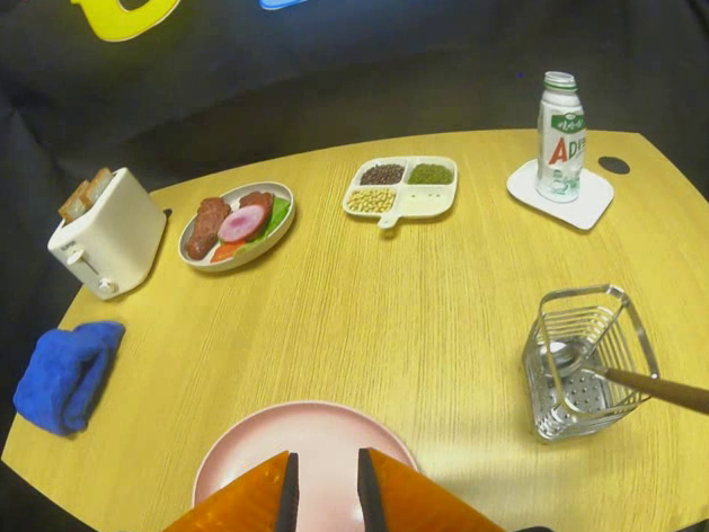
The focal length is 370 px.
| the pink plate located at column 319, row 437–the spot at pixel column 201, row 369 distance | 17.2 cm. |
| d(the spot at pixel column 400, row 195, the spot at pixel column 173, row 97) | 56.6 cm. |
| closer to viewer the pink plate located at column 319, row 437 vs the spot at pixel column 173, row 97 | The pink plate located at column 319, row 437. |
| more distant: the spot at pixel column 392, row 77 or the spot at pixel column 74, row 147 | The spot at pixel column 74, row 147. |
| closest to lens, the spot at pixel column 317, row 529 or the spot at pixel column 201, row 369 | The spot at pixel column 317, row 529. |
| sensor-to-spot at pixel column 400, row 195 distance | 49.6 cm. |
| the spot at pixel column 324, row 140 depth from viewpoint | 71.9 cm. |
